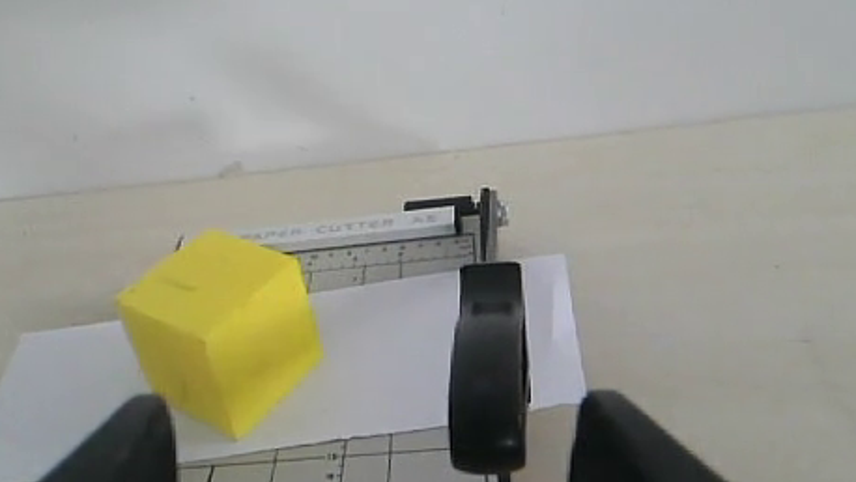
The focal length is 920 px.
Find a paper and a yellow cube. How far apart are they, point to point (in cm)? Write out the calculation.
Paper: pixel (382, 382), depth: about 42.3 cm
Yellow cube: pixel (219, 324), depth: about 38.3 cm
Gap across the image: about 7.5 cm
Depth gap = 42.3 - 38.3 = 4.0 cm
Distance = sqrt(gap across the image^2 + depth gap^2) = sqrt(7.5^2 + 4.0^2) = 8.5 cm
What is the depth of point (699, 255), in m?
0.516
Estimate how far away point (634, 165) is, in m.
0.603
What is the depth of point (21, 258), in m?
0.644
